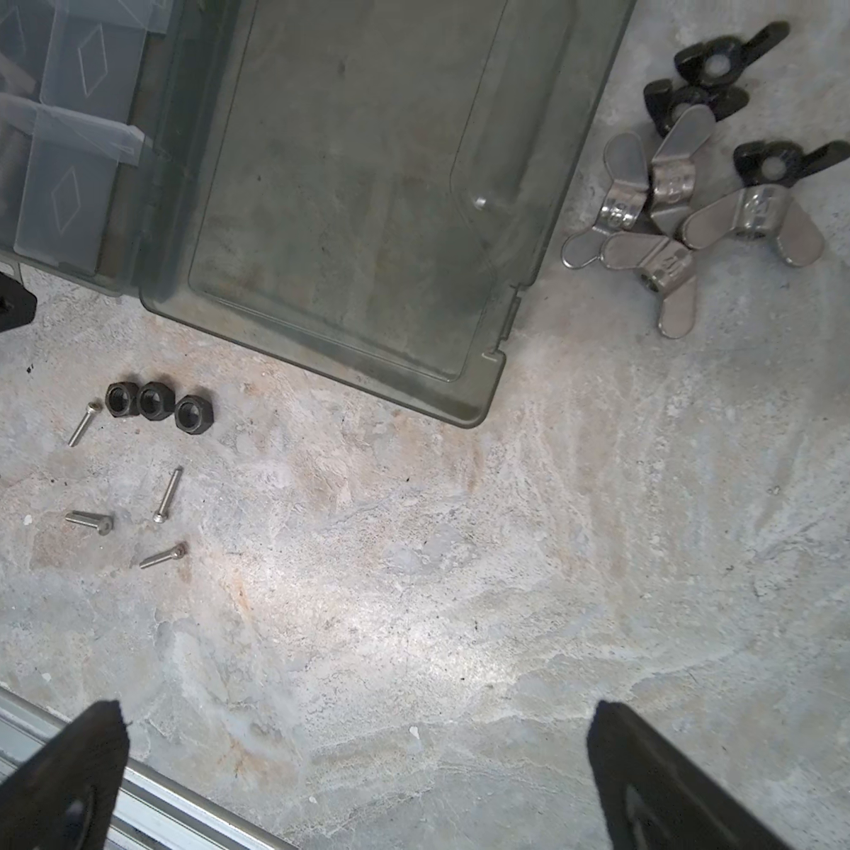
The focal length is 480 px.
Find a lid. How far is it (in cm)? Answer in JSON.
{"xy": [394, 122], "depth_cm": 25.7}
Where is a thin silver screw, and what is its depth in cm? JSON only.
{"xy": [162, 511], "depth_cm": 31.3}
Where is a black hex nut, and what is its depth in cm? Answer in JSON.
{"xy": [195, 409], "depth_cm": 30.6}
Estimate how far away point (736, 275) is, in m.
0.217
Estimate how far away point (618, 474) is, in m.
0.238
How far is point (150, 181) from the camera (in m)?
0.255
